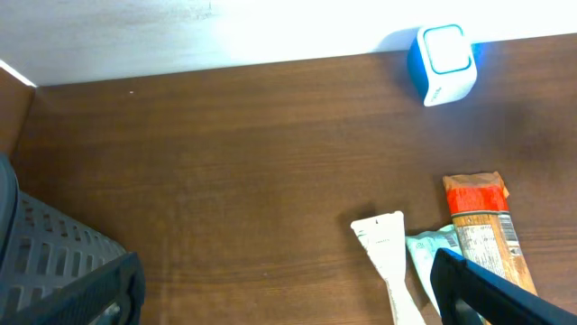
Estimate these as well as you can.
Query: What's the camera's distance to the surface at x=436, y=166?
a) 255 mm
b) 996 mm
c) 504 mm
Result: c) 504 mm
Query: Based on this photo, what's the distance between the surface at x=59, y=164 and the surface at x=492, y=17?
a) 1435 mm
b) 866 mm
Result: b) 866 mm
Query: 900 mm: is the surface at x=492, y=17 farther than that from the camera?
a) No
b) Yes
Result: a) No
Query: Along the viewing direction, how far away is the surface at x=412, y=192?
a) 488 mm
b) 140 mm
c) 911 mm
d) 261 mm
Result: a) 488 mm
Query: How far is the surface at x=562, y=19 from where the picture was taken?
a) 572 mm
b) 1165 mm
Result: a) 572 mm
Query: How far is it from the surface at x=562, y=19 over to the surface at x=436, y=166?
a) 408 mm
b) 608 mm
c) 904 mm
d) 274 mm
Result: a) 408 mm
